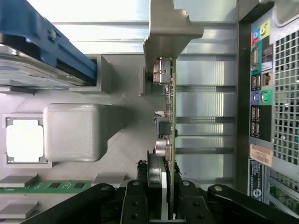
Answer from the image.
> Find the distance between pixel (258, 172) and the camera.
8.7 inches.
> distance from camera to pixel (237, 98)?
8.6 inches.
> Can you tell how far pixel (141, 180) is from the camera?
4.4 inches.
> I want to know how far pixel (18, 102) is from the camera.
8.9 inches.
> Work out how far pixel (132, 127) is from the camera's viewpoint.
9.1 inches.
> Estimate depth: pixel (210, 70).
9.2 inches.
